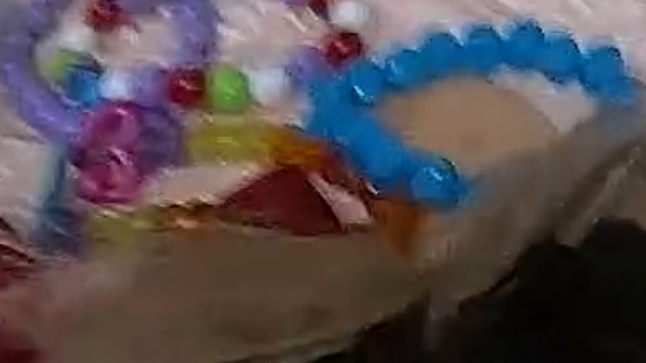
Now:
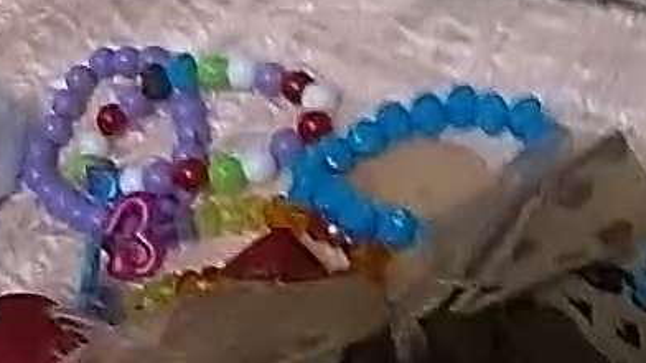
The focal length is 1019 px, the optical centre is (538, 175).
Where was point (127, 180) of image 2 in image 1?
[112, 85]
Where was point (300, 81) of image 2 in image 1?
out of view
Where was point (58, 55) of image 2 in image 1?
out of view
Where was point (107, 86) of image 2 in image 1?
out of view
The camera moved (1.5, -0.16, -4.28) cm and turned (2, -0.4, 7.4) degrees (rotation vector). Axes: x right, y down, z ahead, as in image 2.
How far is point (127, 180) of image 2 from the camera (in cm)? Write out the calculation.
Match in image 1: (112, 85)
Lens distortion: too large to triangulate
Depth ~ 25.7 cm
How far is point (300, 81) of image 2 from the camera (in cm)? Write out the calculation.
Match in image 1: out of view, so can't triangulate
Depth ~ 27.4 cm
